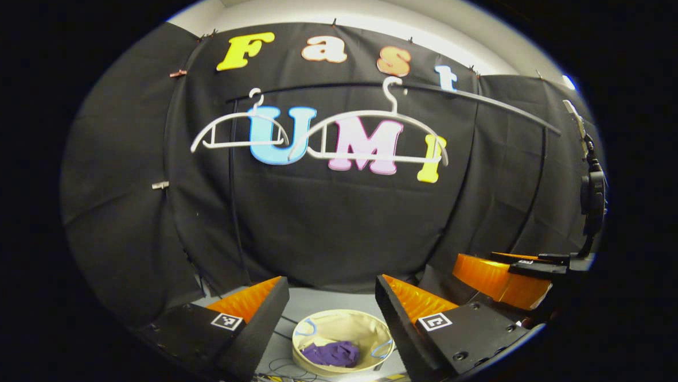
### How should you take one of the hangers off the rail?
Grip it gently and lift its hook clear of the rail

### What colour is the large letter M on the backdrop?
Pink

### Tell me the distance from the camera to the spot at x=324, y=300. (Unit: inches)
about 37.9 in

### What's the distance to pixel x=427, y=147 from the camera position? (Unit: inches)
about 31.8 in

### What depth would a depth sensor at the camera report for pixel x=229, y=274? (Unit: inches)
about 35.8 in

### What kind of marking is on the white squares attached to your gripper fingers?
Black square fiducial-style markers

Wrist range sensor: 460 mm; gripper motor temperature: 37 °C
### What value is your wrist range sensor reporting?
My wrist range sensor is reporting 460 mm.

